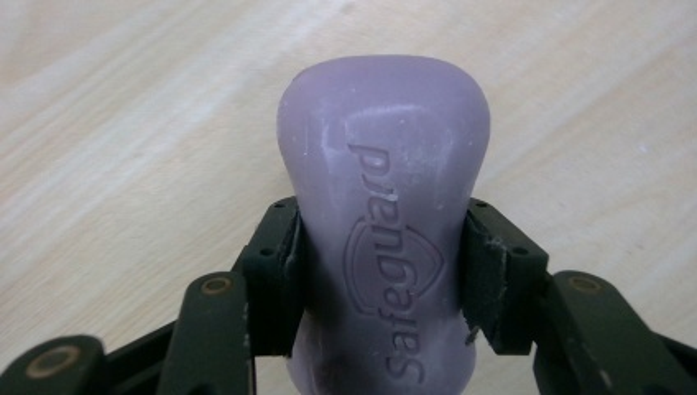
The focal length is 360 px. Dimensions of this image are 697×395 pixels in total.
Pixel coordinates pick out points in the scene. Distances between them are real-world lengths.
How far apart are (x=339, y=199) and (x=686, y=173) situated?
6.15 inches

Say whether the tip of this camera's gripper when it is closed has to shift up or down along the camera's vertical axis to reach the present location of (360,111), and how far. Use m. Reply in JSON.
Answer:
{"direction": "up", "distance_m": 0.025}

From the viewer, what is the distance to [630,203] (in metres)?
0.145

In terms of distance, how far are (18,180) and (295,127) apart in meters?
0.124

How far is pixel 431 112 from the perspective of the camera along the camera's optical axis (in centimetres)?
7.5

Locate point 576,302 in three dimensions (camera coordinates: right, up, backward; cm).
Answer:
(4.0, -1.8, -6.1)

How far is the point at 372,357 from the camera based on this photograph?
0.081 meters

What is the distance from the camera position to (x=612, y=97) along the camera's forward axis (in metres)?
0.139

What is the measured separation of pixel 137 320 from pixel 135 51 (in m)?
0.103

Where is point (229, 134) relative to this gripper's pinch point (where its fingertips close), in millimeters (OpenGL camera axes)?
(-55, 30, -22)

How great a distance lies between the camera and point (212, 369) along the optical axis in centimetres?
4.9

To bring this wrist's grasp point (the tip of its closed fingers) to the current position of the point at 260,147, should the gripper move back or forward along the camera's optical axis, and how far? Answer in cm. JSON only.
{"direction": "forward", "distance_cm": 2.3}

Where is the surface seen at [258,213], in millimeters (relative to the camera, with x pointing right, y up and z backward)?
(-34, -6, -139)

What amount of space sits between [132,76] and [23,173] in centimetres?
5.5

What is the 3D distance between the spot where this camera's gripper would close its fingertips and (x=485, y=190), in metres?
0.054

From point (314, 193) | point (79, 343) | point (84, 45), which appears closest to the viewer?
point (79, 343)

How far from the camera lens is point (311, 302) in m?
0.088

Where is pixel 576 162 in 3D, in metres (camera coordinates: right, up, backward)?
(0.092, 0.014, -0.142)

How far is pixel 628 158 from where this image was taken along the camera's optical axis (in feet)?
0.468

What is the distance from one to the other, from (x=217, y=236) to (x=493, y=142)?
114mm

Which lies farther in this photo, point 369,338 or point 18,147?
point 18,147

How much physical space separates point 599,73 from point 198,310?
0.161 metres

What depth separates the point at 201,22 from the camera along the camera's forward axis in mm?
128

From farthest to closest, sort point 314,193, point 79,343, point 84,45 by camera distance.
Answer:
point 84,45 → point 314,193 → point 79,343

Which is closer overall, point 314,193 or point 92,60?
point 314,193

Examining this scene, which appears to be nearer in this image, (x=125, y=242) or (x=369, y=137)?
(x=369, y=137)

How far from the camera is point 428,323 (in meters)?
0.082
